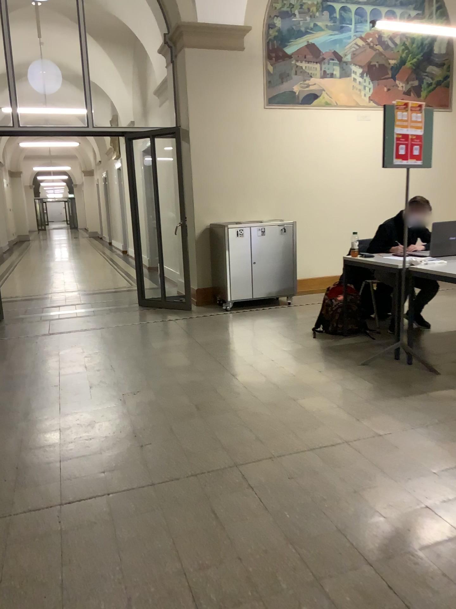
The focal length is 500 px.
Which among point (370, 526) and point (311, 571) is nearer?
point (311, 571)

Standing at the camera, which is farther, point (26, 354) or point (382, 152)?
point (26, 354)

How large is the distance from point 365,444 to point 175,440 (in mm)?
981

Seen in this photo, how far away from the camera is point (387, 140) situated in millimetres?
3455

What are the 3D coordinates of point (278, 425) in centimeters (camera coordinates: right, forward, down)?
(28, 280, 71)

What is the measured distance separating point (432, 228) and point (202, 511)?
140 inches

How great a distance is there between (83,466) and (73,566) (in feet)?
2.33

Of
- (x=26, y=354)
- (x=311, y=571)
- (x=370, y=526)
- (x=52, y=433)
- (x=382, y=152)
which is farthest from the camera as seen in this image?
(x=26, y=354)

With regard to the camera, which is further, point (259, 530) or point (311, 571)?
point (259, 530)

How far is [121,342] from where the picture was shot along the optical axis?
4598 millimetres

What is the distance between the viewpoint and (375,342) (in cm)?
429

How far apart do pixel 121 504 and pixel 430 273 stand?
2.63 m

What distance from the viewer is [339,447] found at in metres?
2.52

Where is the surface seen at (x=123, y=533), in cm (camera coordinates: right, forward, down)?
(-40, 193, 90)

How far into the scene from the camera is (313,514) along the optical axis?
1993 millimetres

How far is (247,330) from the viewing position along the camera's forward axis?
489 cm

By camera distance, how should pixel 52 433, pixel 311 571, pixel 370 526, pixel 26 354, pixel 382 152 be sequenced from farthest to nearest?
1. pixel 26 354
2. pixel 382 152
3. pixel 52 433
4. pixel 370 526
5. pixel 311 571

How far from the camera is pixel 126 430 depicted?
282cm

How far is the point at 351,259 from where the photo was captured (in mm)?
4605

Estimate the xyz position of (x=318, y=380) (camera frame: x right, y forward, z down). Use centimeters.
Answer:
(63, 347, 57)

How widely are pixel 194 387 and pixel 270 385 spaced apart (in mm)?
517

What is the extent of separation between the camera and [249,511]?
2.04 m

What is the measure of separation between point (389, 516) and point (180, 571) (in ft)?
2.71
